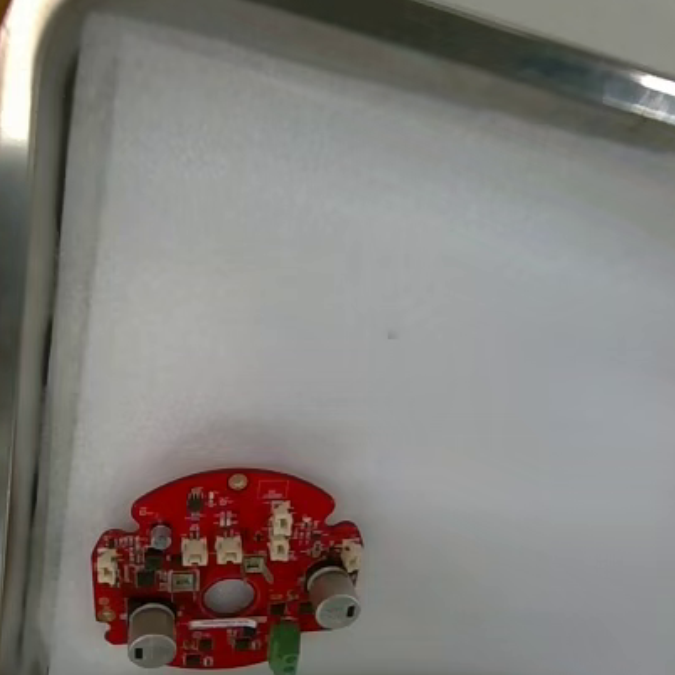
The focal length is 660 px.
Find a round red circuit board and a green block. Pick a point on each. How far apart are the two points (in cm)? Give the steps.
Round red circuit board: at (269, 538), depth ≈ 21.8 cm
Green block: at (282, 642), depth ≈ 23.8 cm
Offset in the image plane ≈ 4.1 cm
Depth offset = 23.8 - 21.8 = 2.0 cm
Distance = sqrt(offset in the image plane^2 + depth offset^2) = sqrt(4.1^2 + 2.0^2) = 4.6 cm
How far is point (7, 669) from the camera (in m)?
0.216
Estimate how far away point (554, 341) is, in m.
0.234
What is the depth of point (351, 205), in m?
0.203
